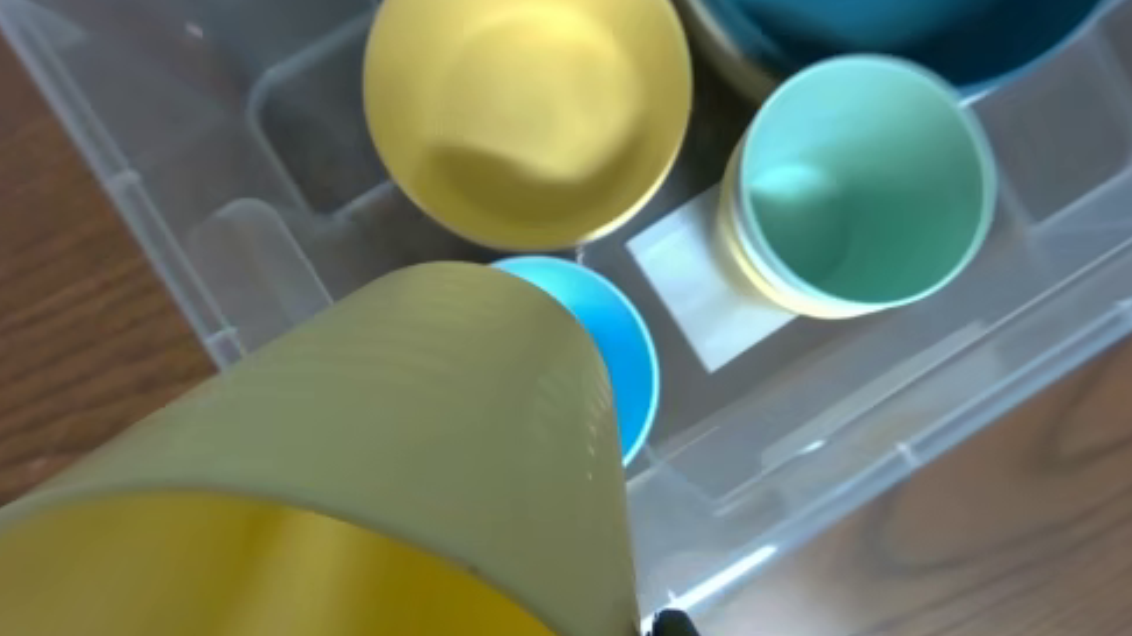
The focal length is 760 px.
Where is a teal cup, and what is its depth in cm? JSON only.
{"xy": [858, 185], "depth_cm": 29.7}
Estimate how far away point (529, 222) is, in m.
0.30
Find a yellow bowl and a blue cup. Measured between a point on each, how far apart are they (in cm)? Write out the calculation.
Yellow bowl: at (527, 57), depth ≈ 31.4 cm
Blue cup: at (972, 17), depth ≈ 30.3 cm
Difference across the image ≈ 18.1 cm
Depth difference = 31.4 - 30.3 = 1.1 cm
Straight-line distance = √(difference across the image² + depth difference²) = √(18.1² + 1.1²) = 18.1 cm
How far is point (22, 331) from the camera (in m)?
0.34
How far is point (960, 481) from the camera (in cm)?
35.9
